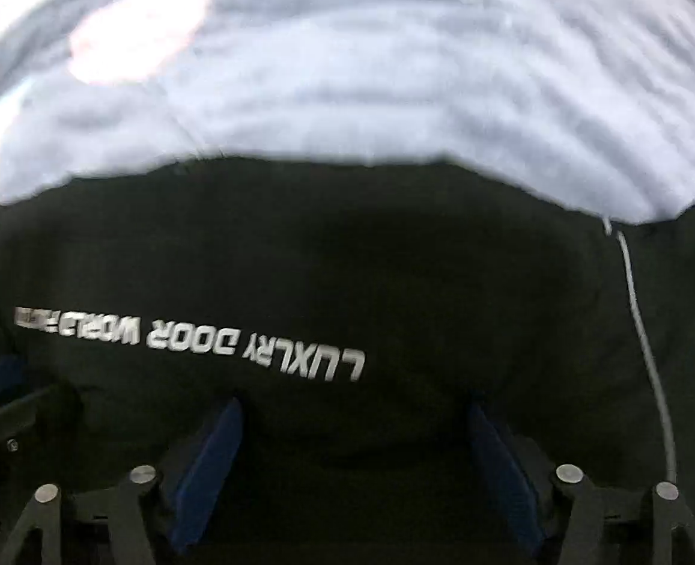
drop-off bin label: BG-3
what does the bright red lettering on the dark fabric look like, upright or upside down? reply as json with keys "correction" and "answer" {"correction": "the lettering is white or light grey, not red", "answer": "upside down"}
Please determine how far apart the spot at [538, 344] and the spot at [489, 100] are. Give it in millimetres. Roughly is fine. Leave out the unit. 84
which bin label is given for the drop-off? it's BG-3
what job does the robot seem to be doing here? it looks like it's handling or about to grab some dark cloth, maybe to fold or move it.
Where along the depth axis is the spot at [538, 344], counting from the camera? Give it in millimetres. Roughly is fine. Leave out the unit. 107
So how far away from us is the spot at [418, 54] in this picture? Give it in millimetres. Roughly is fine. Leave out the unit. 120
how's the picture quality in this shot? it's a bit soft and grainy, with the top overly bright and the lower part quite dark.
